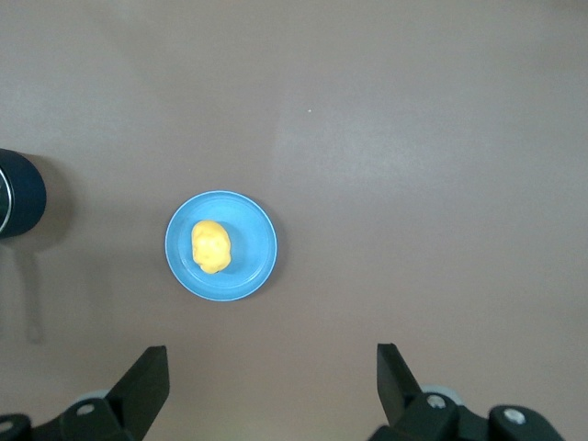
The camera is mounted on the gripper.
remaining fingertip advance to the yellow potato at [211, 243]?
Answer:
approximately 42.7 centimeters
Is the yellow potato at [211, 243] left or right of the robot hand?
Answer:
left
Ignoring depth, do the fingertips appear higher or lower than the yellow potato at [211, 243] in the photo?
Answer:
lower
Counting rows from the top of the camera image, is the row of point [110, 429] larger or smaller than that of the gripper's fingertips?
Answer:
larger
